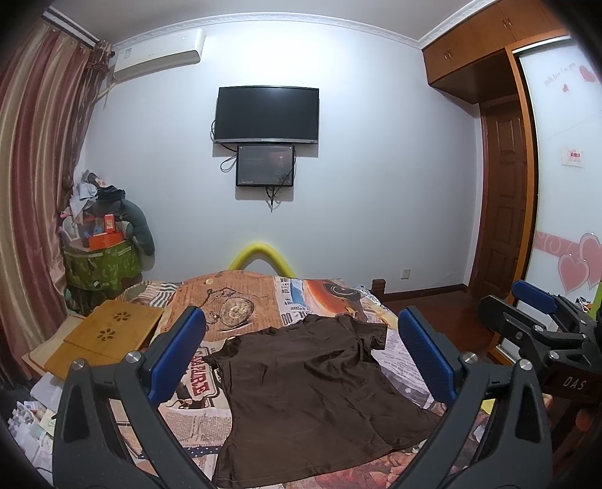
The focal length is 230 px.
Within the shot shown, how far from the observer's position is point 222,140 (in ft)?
4.613

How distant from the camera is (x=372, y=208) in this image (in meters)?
1.742

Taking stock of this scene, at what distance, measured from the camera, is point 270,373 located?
428mm

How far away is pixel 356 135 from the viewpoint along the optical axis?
159.4cm

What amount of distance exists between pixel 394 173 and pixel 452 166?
693mm

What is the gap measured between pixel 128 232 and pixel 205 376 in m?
1.432

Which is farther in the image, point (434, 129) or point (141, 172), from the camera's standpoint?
point (434, 129)

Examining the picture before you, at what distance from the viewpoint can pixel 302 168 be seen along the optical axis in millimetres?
1599

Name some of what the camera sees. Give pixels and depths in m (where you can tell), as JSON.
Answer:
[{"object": "brown T-shirt", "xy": [312, 391], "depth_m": 0.390}, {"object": "wooden lap tray", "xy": [109, 331]}, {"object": "newspaper-print bedspread", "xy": [196, 418], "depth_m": 0.300}, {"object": "yellow foam tube", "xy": [265, 251], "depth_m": 1.669}]

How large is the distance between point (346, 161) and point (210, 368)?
1574mm

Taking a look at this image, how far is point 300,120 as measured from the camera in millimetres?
1442

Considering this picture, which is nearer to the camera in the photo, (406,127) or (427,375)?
(427,375)

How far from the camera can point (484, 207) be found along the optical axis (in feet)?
5.793

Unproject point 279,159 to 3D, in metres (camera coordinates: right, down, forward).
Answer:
(-0.150, -0.562, 1.486)

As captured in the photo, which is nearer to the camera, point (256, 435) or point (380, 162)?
point (256, 435)

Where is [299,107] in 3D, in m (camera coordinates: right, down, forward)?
(-0.019, -0.948, 1.418)

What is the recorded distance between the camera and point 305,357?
0.471 meters

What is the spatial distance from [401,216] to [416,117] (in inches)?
35.49
